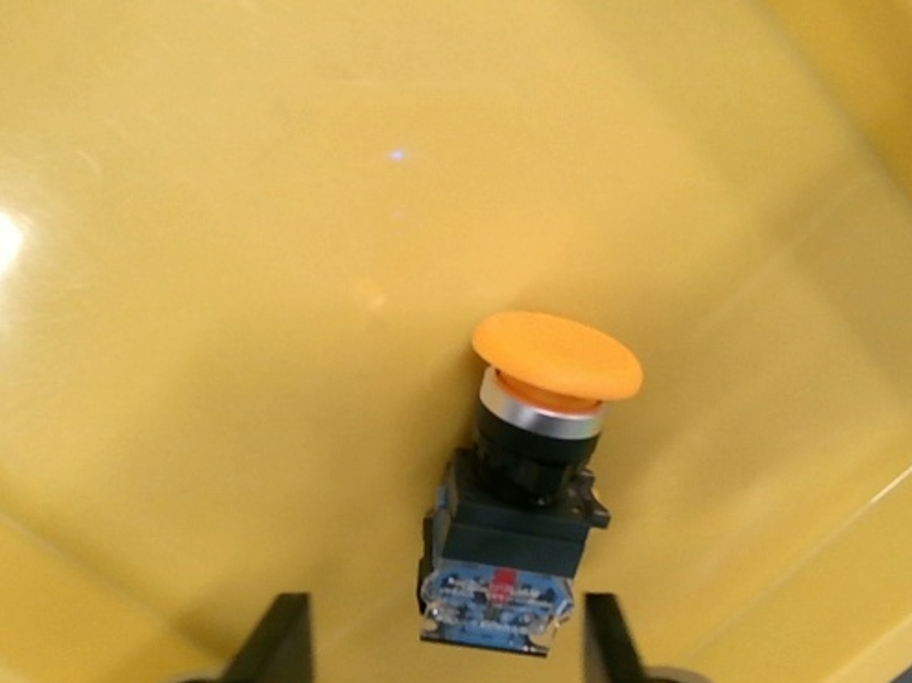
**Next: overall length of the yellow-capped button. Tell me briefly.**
3.7 cm end to end.

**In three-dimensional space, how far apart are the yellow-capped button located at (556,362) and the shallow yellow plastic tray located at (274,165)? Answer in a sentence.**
My estimate is 7.7 cm.

